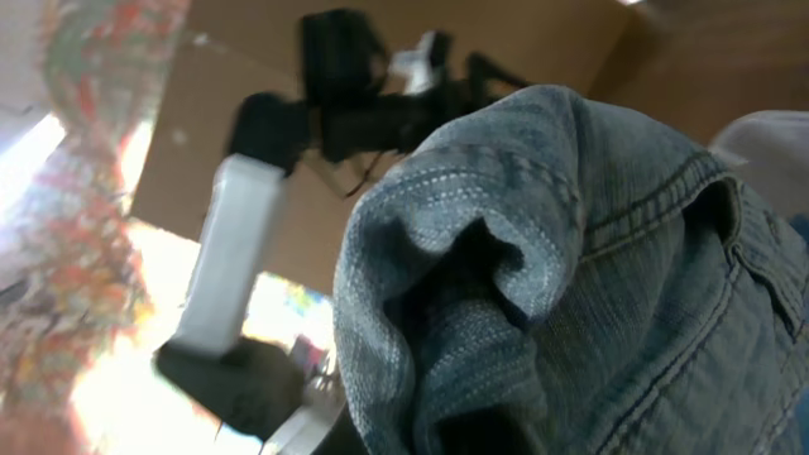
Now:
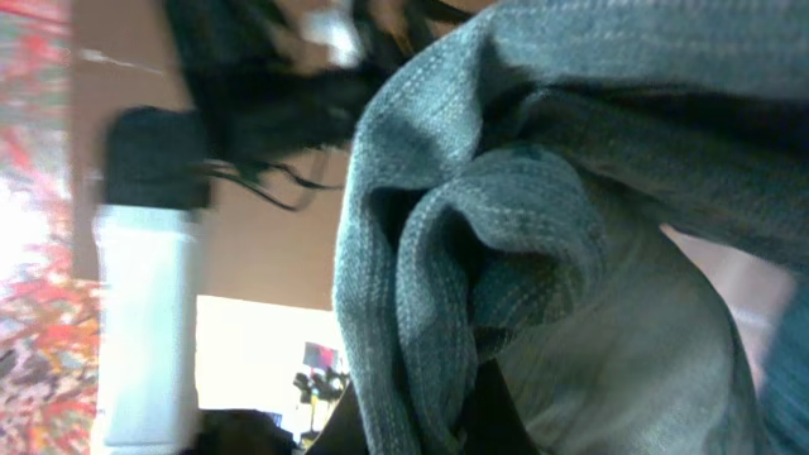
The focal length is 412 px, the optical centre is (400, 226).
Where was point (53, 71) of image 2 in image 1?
[139, 38]
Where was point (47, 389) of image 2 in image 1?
[47, 324]
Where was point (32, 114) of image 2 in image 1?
[107, 71]
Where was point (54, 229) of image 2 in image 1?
[97, 177]
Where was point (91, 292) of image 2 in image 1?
[113, 242]
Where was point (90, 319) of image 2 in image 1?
[105, 266]
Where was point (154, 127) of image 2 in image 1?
[271, 107]
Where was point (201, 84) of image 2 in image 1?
[308, 84]
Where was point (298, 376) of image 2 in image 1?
hidden
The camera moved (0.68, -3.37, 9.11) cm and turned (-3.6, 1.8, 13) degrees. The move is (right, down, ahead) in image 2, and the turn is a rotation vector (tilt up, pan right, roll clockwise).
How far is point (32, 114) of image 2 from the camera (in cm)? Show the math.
Match in image 1: (107, 71)
Lens distortion: small
With the camera's turn undone = (107, 71) rotated by (3.6, -1.8, -13) degrees = (49, 112)
Parallax in x = 49 - 32 = 17 px
Pixels from centre = 49 - 400 = -351 px
Depth = (focal length * move right - pixels from centre * move ahead) / parallax = (412 * 0.68 - (-351) * 9.11) / 17 = (280.16 - (-3197.61)) / 17 = 3477.77 / 17 = 204.6 cm
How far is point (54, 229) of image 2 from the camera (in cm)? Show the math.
Match in image 1: (97, 177)
Lens distortion: small
With the camera's turn undone = (97, 177) rotated by (3.6, -1.8, -13) degrees = (69, 222)
Parallax in x = 69 - 54 = 15 px
Pixels from centre = 69 - 400 = -331 px
Depth = (focal length * move right - pixels from centre * move ahead) / parallax = (412 * 0.68 - (-331) * 9.11) / 15 = (280.16 - (-3015.41)) / 15 = 3295.57 / 15 = 219.7 cm
